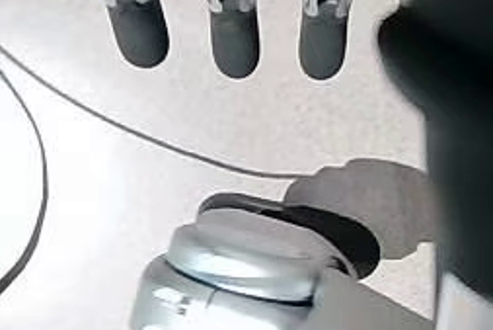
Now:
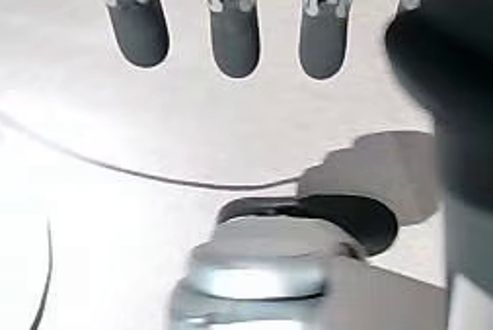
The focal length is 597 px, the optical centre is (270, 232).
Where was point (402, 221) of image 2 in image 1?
[385, 253]
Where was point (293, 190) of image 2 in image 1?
[282, 192]
